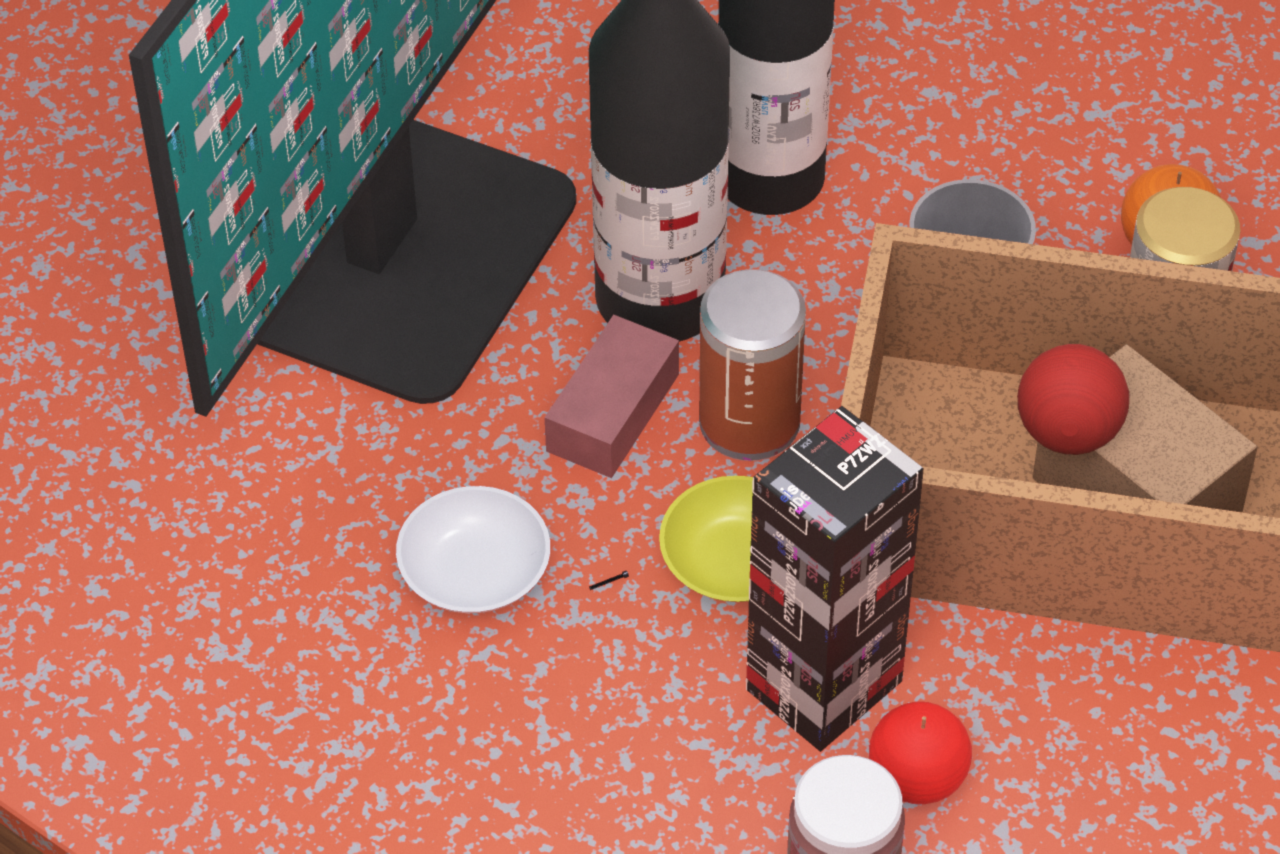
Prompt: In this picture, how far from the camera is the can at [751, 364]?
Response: approx. 2.06 meters

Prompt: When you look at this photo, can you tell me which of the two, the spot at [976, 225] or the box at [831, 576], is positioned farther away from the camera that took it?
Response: the spot at [976, 225]

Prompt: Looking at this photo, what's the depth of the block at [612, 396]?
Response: approx. 2.13 meters

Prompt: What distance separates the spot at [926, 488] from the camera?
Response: approx. 1.98 meters

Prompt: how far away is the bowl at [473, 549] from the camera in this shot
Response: approx. 2.10 meters

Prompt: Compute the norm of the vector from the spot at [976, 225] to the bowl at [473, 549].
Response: approx. 0.41 meters

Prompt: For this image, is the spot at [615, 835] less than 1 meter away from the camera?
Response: no

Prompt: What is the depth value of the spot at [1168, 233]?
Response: approx. 2.10 meters

